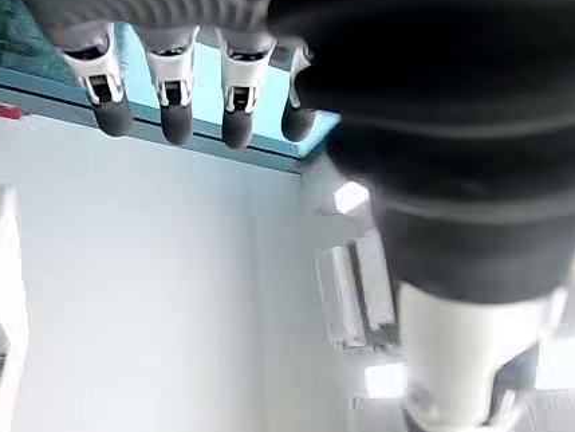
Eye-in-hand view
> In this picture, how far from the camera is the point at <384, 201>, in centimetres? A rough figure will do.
It's roughly 7 centimetres from the lens.
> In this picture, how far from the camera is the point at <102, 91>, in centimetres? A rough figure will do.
It's roughly 14 centimetres from the lens.
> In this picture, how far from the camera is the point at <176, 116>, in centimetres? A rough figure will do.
It's roughly 18 centimetres from the lens.
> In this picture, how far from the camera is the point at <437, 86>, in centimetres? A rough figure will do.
It's roughly 5 centimetres from the lens.
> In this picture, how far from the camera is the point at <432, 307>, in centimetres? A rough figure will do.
It's roughly 7 centimetres from the lens.
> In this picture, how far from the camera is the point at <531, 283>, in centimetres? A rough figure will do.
It's roughly 6 centimetres from the lens.
